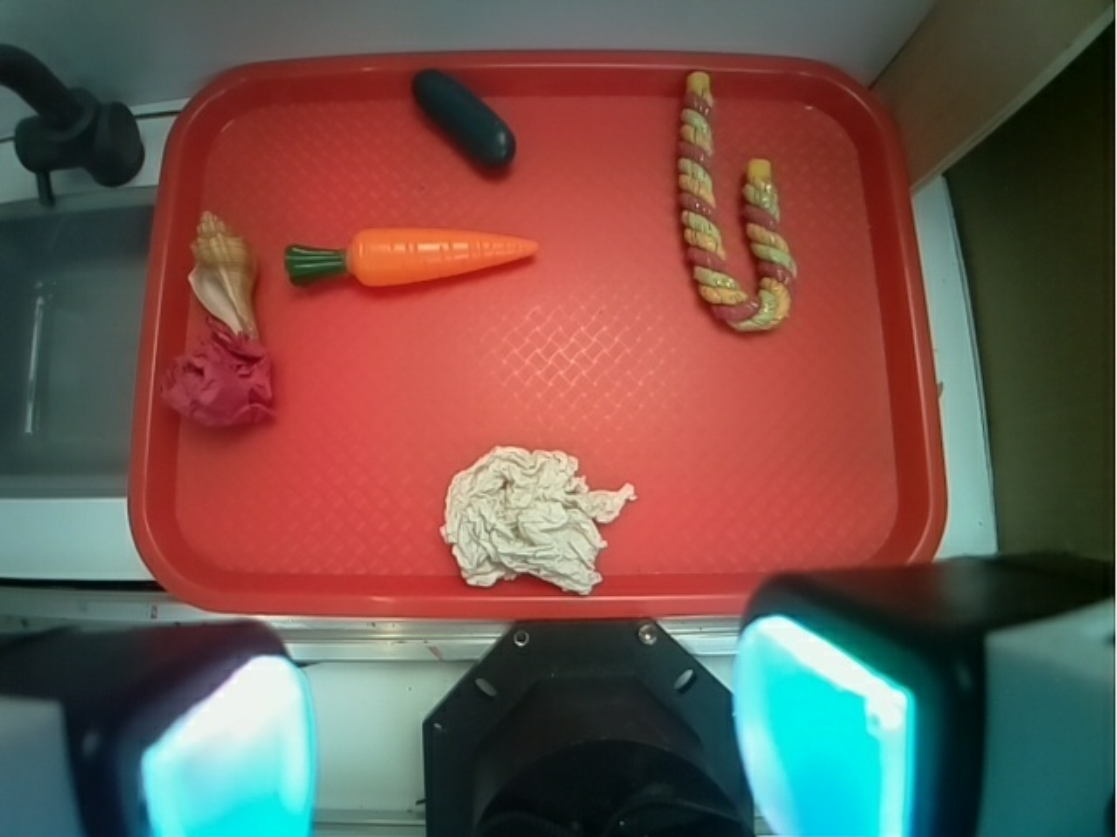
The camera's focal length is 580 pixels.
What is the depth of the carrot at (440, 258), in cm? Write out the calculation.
Physical span ≈ 12.2 cm
Edge pixels: (285, 258), (526, 258)
Span in the image = 526 - 285 = 241 px
Depth = focal length · physical span / span in the image = 580 · 12.2 / 241 = 29.4 cm
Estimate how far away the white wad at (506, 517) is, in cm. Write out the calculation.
Physical span ≈ 7.4 cm
Edge pixels: (443, 512), (598, 525)
Span in the image = √((598 - 443)² + (525 - 512)²) = 156 px
Depth = focal length · physical span / span in the image = 580 · 7.4 / 156 = 27.5 cm
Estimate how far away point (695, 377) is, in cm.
30.2
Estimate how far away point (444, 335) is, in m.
0.303
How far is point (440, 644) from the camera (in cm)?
28.6
